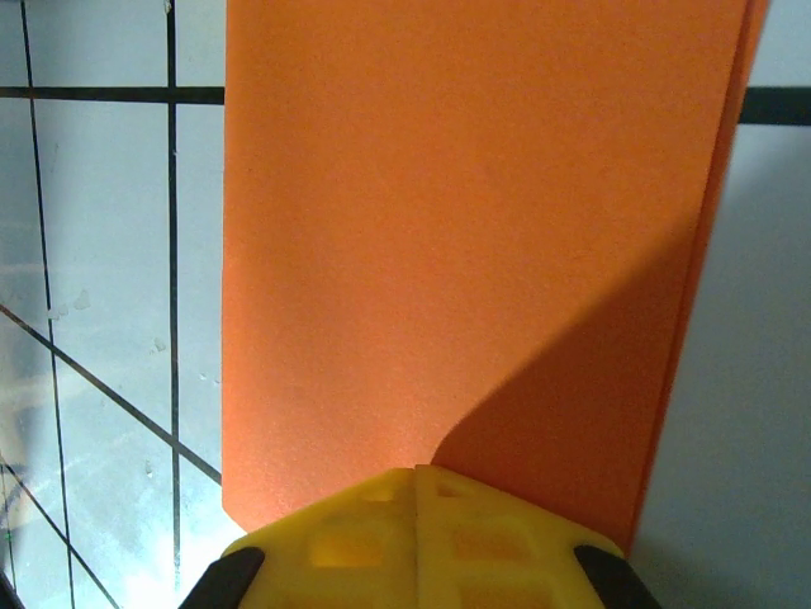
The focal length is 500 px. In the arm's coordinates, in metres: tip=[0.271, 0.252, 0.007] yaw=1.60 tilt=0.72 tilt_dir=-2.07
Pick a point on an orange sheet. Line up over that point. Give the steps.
Orange sheet: at (474, 187)
Where the gripper would land: (421, 491)
Error right in the picture ≈ 0.014 m
Error up in the picture ≈ 0.055 m
Picture right, in the arm's axes = (cos(yaw), sin(yaw)) = (cos(1.60), sin(1.60)) = (-0.029, 1.000)
Picture up, in the arm's axes = (-sin(yaw), cos(yaw)) = (-1.000, -0.029)
Move = error right × picture right + error up × picture up = 0.014 × (-0.029, 1.000) + 0.055 × (-1.000, -0.029) = (-0.055, 0.012) m
New position = tip + move = (0.271, 0.252) + (-0.055, 0.012) = (0.216, 0.264) m
Length of the move = √((-0.055)² + 0.012²) = 0.056 m
Lined up already (within 0.02 m)? 0.056 ≥ 0.02, so no
